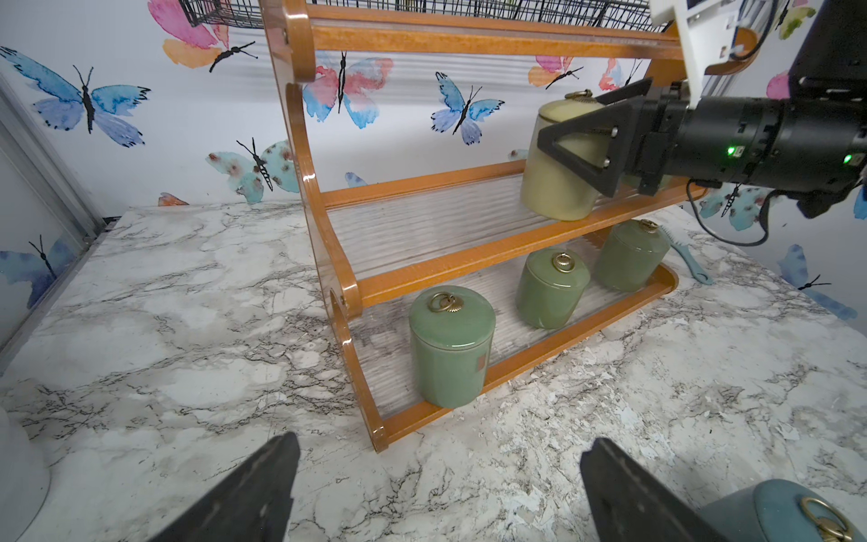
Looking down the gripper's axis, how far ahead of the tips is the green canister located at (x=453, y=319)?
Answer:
158 millimetres.
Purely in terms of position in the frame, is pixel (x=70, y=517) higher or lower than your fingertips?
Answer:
Lower.
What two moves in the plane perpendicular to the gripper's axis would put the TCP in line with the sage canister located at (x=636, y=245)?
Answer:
260 millimetres right; 58 millimetres down.
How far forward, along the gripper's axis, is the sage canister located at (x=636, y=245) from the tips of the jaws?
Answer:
308 millimetres.
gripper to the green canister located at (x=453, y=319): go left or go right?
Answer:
Right.
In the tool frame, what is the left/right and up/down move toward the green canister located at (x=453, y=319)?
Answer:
13 millimetres right; 63 millimetres down.
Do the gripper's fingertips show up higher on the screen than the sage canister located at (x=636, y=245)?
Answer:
No.
